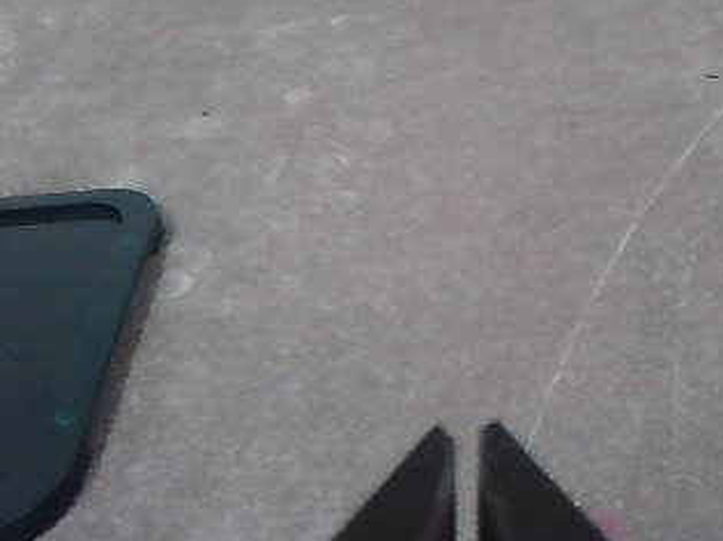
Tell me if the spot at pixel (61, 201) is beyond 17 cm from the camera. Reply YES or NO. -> YES
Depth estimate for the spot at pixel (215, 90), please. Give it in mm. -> 473
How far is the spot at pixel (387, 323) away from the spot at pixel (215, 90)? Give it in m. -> 0.189
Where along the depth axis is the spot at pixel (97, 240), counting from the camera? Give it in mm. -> 378
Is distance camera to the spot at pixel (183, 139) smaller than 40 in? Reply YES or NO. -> YES
